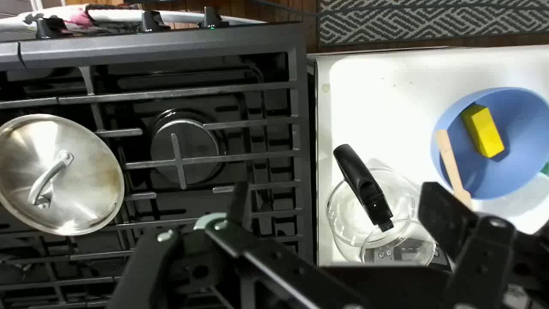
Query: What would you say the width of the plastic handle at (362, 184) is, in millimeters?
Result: 30 mm.
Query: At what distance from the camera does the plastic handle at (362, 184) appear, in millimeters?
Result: 397 mm.
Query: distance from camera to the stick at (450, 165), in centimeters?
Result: 45.7 cm.
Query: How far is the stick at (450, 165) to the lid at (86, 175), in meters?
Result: 0.530 m.
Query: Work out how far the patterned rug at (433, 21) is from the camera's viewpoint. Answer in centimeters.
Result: 125.9 cm.
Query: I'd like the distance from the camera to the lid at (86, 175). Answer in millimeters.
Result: 460 mm.
